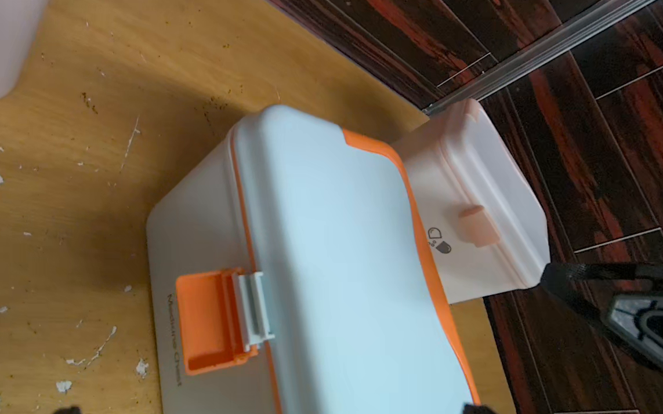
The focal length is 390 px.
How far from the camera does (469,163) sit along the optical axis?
1.551 ft

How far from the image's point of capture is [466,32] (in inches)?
29.62

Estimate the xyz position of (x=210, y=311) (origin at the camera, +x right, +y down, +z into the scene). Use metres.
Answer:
(-0.063, 0.051, 0.195)

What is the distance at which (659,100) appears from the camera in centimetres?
70.3

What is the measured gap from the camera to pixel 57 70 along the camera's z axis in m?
0.278

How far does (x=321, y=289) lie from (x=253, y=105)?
0.316 m

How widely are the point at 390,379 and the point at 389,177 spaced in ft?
0.418

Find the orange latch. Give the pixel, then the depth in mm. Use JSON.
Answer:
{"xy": [211, 324], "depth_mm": 193}

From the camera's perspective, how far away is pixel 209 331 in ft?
0.626

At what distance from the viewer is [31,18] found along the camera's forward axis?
0.186m

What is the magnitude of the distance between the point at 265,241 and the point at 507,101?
2.584 feet

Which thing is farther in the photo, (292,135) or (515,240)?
(515,240)

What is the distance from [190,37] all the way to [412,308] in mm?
352

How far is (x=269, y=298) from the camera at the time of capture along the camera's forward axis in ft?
0.619

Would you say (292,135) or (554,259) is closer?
(292,135)

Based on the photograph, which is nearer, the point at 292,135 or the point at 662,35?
the point at 292,135

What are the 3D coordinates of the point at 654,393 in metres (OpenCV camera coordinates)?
(0.449, 0.250, 0.645)

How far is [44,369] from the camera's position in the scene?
20.9 centimetres
